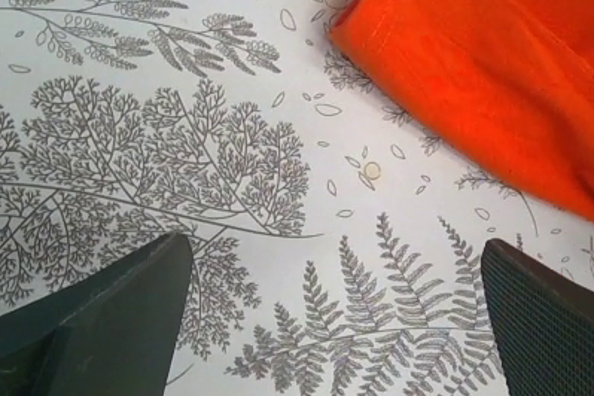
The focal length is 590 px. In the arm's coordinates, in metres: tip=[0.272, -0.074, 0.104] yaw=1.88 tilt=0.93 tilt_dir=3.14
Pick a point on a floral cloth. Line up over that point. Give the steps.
Floral cloth: pixel (107, 70)
Where the gripper would land: (249, 223)
Gap right in the image ≈ -0.052 m
Gap up in the image ≈ 0.057 m
Image right, in the arm's axes = (cos(yaw), sin(yaw)) = (cos(1.88), sin(1.88)) = (-0.304, 0.953)
Image up, in the arm's axes = (-sin(yaw), cos(yaw)) = (-0.953, -0.304)
Move = gap right * image right + gap up * image up = -0.052 * (-0.304, 0.953) + 0.057 * (-0.953, -0.304) = (-0.039, -0.067) m
Target = tip + move = (0.272, -0.074) + (-0.039, -0.067) = (0.233, -0.141) m
Length of the move = sqrt((-0.039)^2 + (-0.067)^2) = 0.078 m
Lined up before moving (within 0.02 m)? 0.078 >= 0.02, so no
